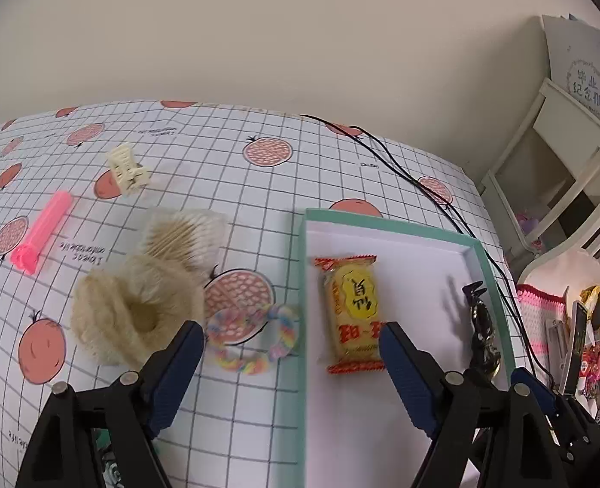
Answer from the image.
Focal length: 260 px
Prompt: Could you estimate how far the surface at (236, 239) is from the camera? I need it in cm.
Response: 24.8 centimetres.

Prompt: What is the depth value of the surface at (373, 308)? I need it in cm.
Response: It's about 20.0 centimetres away.

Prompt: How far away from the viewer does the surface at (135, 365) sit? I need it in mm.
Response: It's roughly 136 millimetres from the lens.

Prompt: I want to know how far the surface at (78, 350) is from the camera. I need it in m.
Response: Depth: 0.150 metres.

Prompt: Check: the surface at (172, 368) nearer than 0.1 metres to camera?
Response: Yes

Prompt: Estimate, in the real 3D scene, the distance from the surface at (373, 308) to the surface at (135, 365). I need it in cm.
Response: That's roughly 18.0 centimetres.

